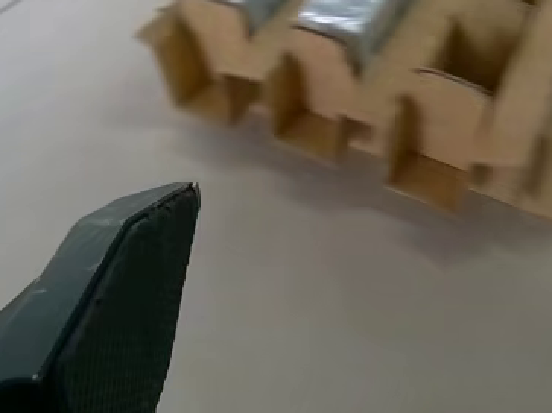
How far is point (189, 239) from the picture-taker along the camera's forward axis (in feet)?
0.324

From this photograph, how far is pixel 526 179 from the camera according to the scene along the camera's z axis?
0.188 m

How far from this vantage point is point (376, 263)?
18.7 cm

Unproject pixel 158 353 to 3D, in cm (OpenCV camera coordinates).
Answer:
(-1.6, 2.0, 8.5)

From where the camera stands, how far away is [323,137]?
0.215 metres

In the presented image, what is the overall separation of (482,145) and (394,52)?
5.1cm

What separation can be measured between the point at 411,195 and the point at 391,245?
0.067 ft

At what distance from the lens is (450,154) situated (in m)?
0.200

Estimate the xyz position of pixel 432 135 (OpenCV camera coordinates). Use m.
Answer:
(0.053, -0.024, 0.199)

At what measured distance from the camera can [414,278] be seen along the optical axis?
7.19 inches

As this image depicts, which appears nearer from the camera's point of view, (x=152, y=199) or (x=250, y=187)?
(x=152, y=199)

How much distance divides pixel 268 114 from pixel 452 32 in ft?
0.251

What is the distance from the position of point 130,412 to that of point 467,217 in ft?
0.481

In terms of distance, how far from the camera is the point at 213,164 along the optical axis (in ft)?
0.702

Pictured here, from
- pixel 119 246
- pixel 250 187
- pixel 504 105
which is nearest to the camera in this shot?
pixel 119 246

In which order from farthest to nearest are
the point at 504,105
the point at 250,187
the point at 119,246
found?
the point at 250,187, the point at 504,105, the point at 119,246

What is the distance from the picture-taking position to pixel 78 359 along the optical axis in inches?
2.50

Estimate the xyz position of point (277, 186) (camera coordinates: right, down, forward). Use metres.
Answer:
(0.001, -0.007, 0.208)

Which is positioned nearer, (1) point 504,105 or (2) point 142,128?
(1) point 504,105

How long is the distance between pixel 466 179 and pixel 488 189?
1.3 centimetres

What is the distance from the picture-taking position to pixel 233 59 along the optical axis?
21.8 centimetres

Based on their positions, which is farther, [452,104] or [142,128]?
[142,128]
